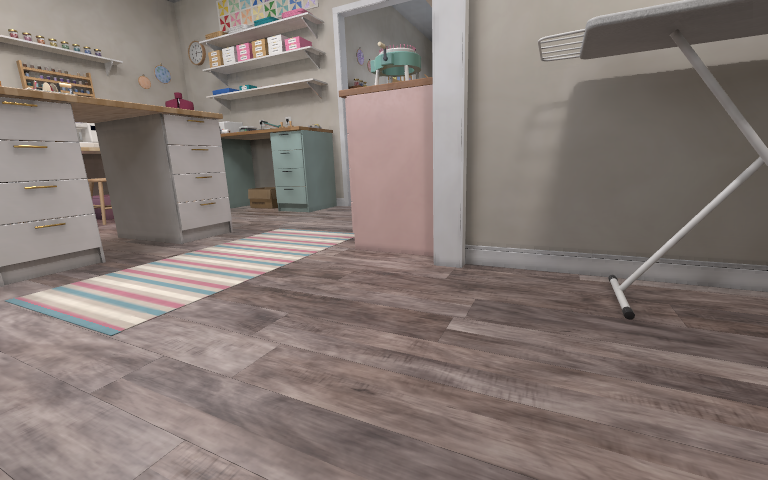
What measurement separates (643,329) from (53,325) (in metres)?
1.902

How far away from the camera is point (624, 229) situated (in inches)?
55.33

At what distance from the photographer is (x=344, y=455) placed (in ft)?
2.019

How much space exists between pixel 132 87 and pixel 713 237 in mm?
5687

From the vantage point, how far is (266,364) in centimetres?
90.8

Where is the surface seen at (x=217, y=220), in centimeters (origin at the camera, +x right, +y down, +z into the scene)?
(-126.5, -14.8, 263.4)

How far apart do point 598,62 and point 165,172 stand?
8.206ft

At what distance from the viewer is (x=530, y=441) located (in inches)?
24.82

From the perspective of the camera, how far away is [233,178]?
4.454m

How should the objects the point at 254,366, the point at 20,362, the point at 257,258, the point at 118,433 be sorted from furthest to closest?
the point at 257,258
the point at 20,362
the point at 254,366
the point at 118,433

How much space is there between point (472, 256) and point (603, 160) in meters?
0.671

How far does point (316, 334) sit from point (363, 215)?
3.433 ft

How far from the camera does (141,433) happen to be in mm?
685

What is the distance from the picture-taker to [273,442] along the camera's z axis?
65.0 centimetres

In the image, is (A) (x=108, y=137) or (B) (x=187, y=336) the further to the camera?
(A) (x=108, y=137)

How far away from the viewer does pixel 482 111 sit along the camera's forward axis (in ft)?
5.065

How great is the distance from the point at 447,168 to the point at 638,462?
122.9cm

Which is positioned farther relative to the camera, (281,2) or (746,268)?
(281,2)

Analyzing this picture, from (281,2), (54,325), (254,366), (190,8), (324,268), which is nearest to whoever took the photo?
(254,366)

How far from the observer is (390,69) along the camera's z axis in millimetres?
2098

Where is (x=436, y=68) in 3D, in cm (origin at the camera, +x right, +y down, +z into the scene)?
(22.9, -74.7, 151.1)

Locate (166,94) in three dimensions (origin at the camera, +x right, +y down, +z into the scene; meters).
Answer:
(-2.975, -1.990, 4.744)

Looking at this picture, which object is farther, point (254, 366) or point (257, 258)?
point (257, 258)
